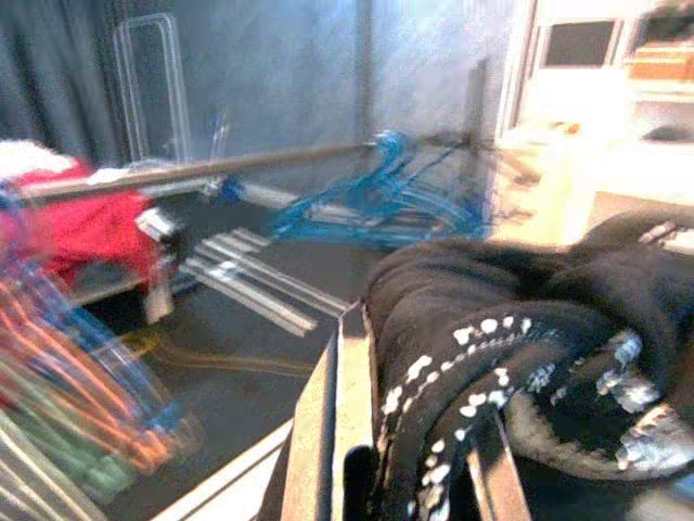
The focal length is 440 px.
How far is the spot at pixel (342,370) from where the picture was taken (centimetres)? 7.5 cm
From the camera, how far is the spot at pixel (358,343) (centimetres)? 7.9 cm
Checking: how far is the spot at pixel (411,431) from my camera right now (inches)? 2.5 in
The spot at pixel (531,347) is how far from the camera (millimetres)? 68 mm
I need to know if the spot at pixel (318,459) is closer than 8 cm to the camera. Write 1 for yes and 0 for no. 1
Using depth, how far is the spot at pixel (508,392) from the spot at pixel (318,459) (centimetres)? 3.0 cm
